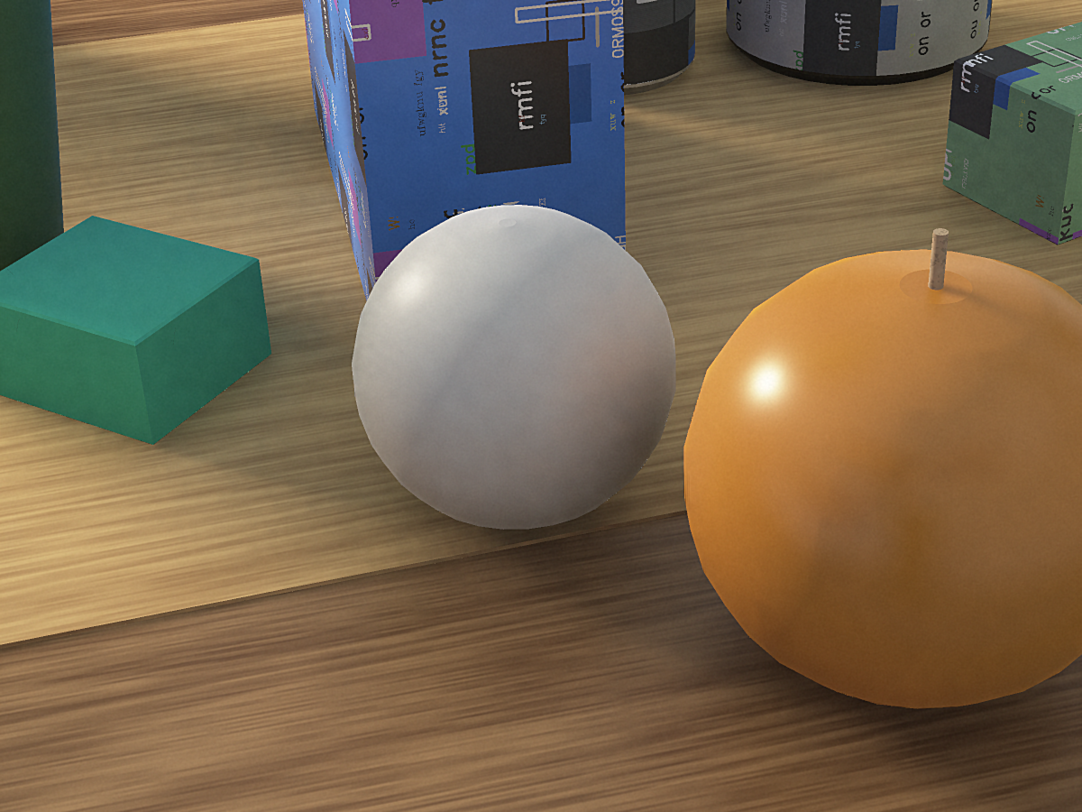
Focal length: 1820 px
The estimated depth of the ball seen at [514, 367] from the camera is 34 cm.
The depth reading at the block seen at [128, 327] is 40 cm.
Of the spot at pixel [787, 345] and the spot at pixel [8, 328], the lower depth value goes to the spot at pixel [787, 345].
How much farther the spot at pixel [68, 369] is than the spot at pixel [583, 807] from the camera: 10 cm.
